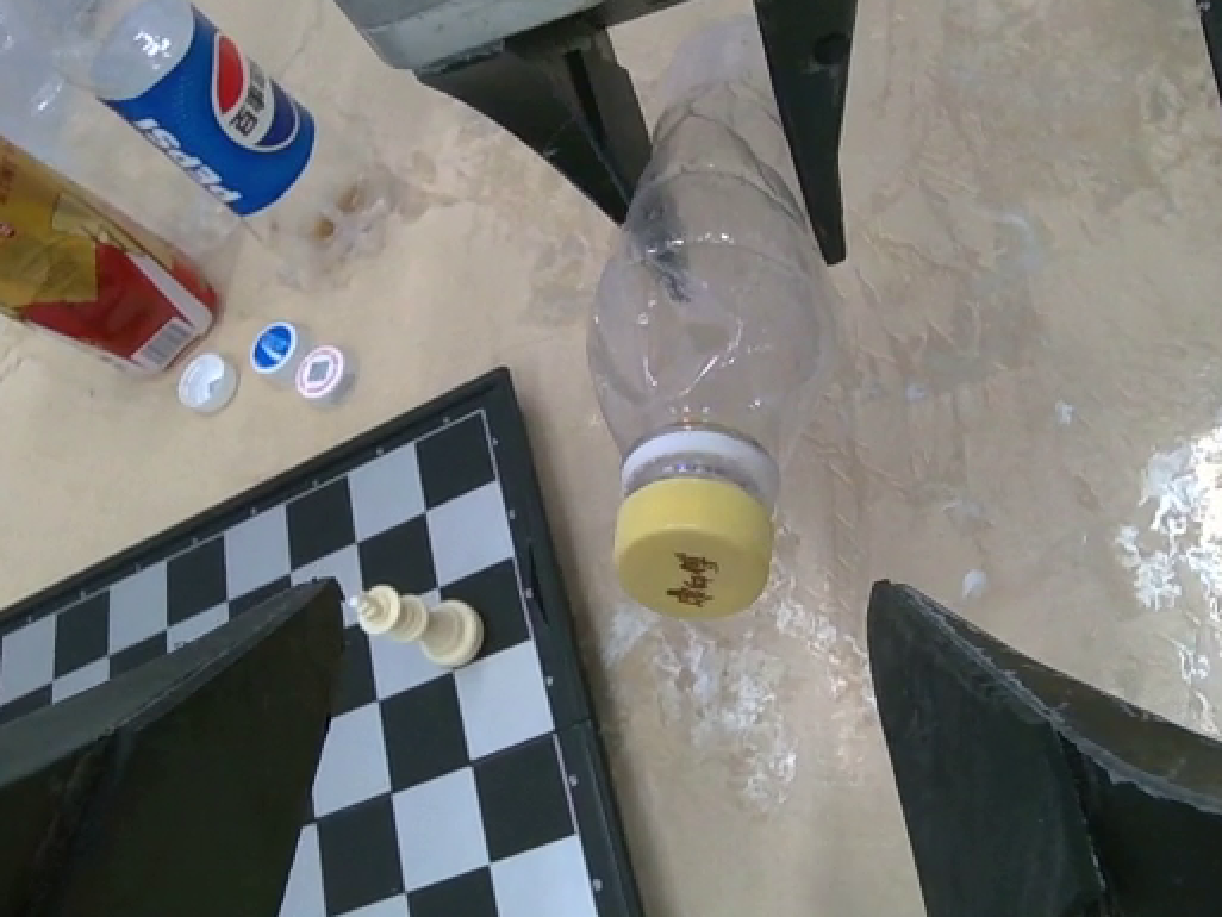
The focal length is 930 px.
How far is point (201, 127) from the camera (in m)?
0.392
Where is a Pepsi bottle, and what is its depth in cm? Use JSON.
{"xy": [122, 32], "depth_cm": 35.8}
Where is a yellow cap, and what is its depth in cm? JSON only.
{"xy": [694, 534], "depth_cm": 16.6}
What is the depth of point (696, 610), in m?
0.181
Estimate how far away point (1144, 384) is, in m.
0.325
